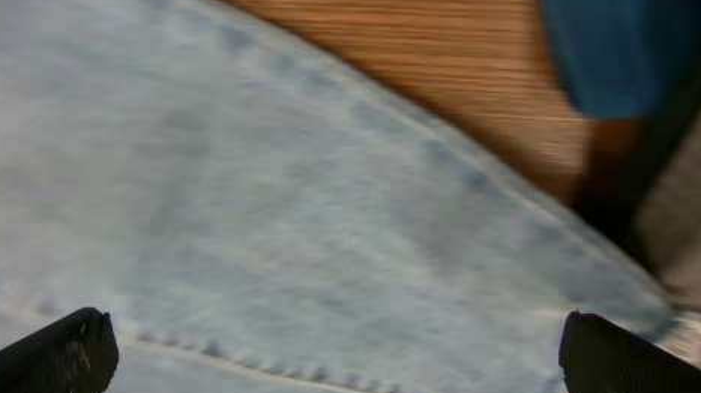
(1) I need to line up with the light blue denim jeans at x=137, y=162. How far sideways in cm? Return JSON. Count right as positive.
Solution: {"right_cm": -7.3}
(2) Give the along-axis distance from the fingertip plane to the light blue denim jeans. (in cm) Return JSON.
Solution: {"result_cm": 8.7}
